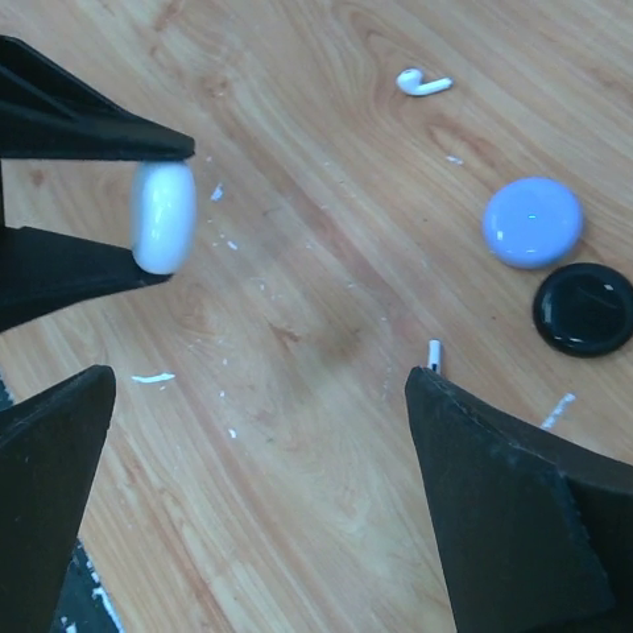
If this photo were printed on thin paper and held up to a light, would the black disc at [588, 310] look to the right or left of the small white earbud at [409, 79] when seen from the front?
right
Suppose someone at the camera is told the small white earbud at [409, 79] is rightward of the black disc. Were they told the truth?
no
Using top-left origin pixel coordinates, which of the black disc or the small white earbud at [409, 79] has the maximum vertical coordinate?
the black disc
